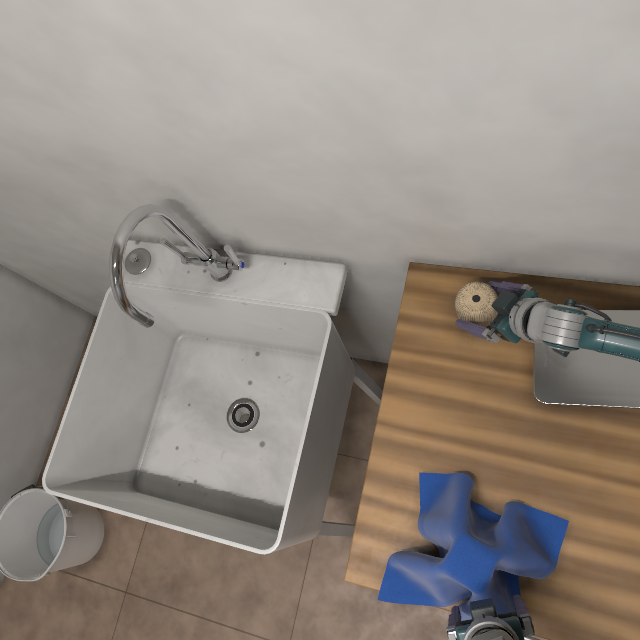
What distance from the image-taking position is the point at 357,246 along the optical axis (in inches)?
46.96

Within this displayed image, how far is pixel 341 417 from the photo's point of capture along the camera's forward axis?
147.8cm

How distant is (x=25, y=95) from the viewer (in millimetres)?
935

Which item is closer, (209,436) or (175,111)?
(175,111)

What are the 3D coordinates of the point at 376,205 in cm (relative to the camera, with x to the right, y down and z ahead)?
(9.4, -19.0, 101.2)

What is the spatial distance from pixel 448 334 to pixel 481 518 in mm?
328

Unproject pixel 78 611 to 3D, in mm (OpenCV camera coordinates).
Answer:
(-828, 999, 2093)

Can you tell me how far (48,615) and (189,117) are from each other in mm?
1954

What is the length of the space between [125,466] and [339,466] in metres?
0.73

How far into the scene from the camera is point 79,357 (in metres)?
2.43

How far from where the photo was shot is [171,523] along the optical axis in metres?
1.21

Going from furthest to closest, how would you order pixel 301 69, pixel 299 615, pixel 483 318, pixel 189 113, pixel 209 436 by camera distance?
1. pixel 299 615
2. pixel 209 436
3. pixel 483 318
4. pixel 189 113
5. pixel 301 69

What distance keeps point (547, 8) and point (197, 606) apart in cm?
197.4

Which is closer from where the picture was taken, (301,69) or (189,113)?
(301,69)

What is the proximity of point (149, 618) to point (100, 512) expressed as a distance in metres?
0.41

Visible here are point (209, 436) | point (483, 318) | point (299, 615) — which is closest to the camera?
point (483, 318)

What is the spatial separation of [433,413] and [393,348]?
0.14 metres

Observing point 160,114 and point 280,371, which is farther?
point 280,371

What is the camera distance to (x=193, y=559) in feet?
6.71

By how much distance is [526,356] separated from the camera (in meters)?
1.08

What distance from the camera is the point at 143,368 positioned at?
5.173ft

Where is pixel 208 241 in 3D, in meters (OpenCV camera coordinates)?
(-0.248, -0.175, 1.357)

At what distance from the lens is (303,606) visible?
190.3 centimetres
